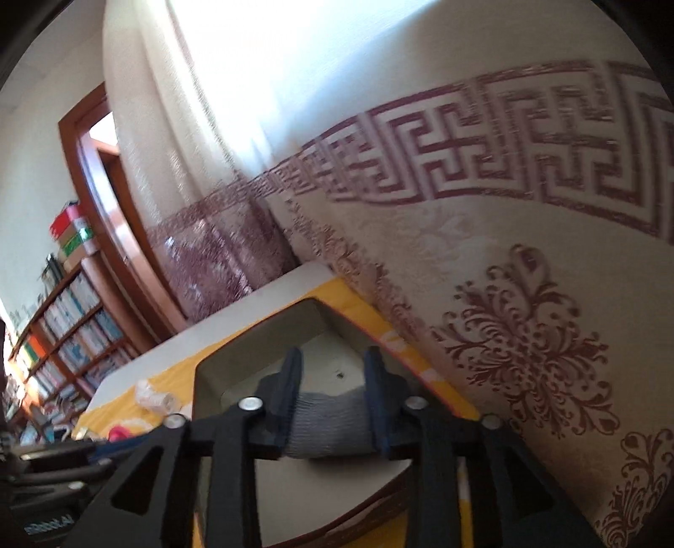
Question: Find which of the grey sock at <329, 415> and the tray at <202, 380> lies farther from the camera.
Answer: the tray

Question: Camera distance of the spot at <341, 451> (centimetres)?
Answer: around 14.8 centimetres

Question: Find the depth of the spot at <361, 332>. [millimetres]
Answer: around 226 millimetres

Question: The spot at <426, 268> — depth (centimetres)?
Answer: around 13.7 centimetres

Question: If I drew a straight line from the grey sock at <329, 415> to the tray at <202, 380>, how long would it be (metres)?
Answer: around 0.193 metres

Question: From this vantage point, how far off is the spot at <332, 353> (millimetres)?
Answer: around 292 millimetres

